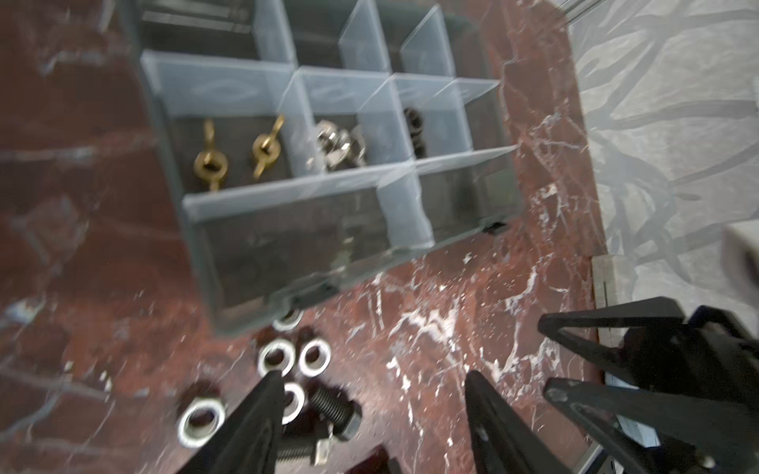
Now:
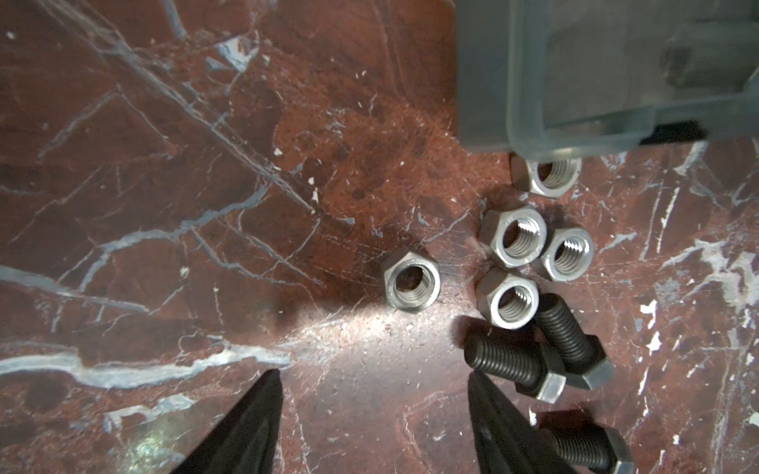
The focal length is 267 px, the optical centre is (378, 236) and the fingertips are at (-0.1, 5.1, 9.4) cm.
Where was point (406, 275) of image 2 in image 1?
[201, 415]
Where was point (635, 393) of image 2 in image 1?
[408, 422]
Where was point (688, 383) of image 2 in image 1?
[439, 399]
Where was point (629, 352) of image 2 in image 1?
[392, 397]
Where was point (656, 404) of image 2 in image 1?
[426, 423]
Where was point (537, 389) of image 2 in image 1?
[315, 456]
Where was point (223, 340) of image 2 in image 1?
out of view
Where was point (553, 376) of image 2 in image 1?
[322, 442]
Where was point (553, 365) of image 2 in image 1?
[321, 435]
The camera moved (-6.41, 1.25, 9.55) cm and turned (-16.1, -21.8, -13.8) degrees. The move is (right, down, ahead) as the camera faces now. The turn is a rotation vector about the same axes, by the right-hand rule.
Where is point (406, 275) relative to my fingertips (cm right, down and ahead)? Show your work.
In image 1: (201, 415)
Lens distortion: small
Corrected for the turn = (201, 415) rotated by (16.1, 21.8, 13.8) degrees = (313, 280)
Disparity in x = 313 − 406 = -93 px
Pixels from centre = 313 − 378 = -65 px
Depth = (focal length × move right − pixels from centre × move ahead) ÷ disparity = (267 × (-6.41) − (-65) × 9.55) ÷ (-93) = (-1711.47 − (-620.75)) ÷ (-93) = -1090.72 ÷ (-93) = 11.7 cm
Right of the camera = (x − centre x) × depth ÷ focal length = (406 − 378) × 11.7 ÷ 267 = 1.2 cm
Down from the camera = (y − centre y) × depth ÷ focal length = (275 − 236) × 11.7 ÷ 267 = 1.7 cm
Offset = (right, down, depth) − fingertips = (1.2, 1.7, 11.7) − (-0.1, 5.1, 9.4) = (1.3, -3.4, 2.3) cm
Would the fingertips close on that exact spot? no
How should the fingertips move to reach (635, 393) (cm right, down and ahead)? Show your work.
In image 1: (408, 422)
Lens distortion: small
Corrected for the turn = (408, 422) rotated by (16.1, 21.8, 13.8) degrees = (471, 350)
Disparity in x = 471 − 635 = -164 px
Pixels from centre = 471 − 378 = 93 px
Depth = (focal length × move right − pixels from centre × move ahead) ÷ disparity = (267 × (-6.41) − 93 × 9.55) ÷ (-164) = (-1711.47 − 888.15) ÷ (-164) = -2599.62 ÷ (-164) = 15.9 cm
Right of the camera ≈ 15.4 cm
Down from the camera ≈ 8.8 cm
Offset = (right, down, depth) − fingertips = (15.4, 8.8, 15.9) − (-0.1, 5.1, 9.4) = (15.5, 3.7, 6.5) cm
Would the fingertips close on that exact spot? no
